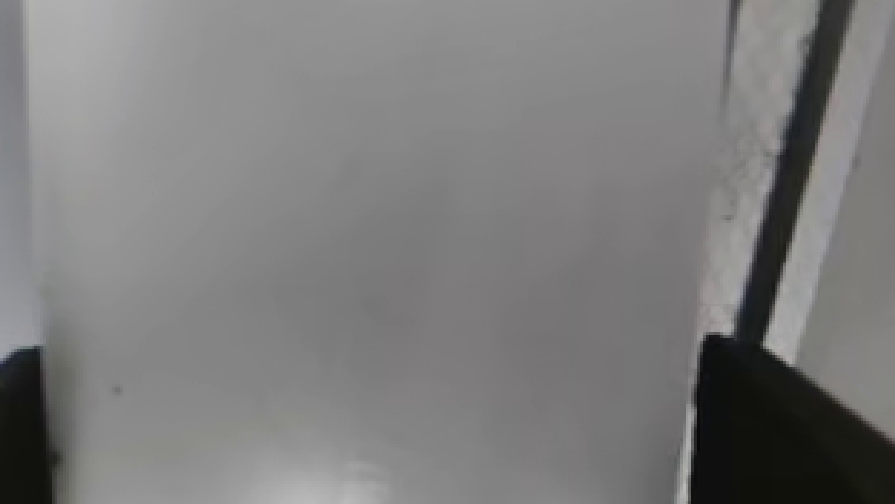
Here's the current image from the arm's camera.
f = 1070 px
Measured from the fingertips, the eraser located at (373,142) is 38 mm away.
